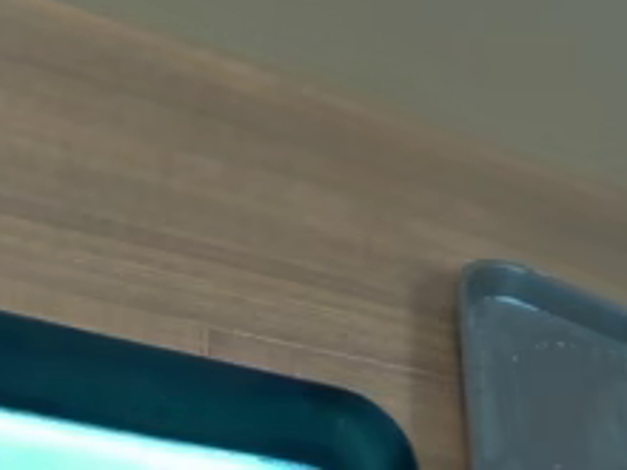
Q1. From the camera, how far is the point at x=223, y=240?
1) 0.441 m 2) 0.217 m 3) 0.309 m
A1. 1

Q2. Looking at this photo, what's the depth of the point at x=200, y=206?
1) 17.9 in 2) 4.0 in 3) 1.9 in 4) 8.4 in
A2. 1

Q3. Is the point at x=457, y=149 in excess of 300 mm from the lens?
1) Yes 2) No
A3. 1

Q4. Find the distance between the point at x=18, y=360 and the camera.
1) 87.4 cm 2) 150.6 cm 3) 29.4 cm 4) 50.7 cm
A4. 3

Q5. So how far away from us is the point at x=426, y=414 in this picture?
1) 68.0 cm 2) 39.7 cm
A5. 2

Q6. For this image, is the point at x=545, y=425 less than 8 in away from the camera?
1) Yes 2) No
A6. 2

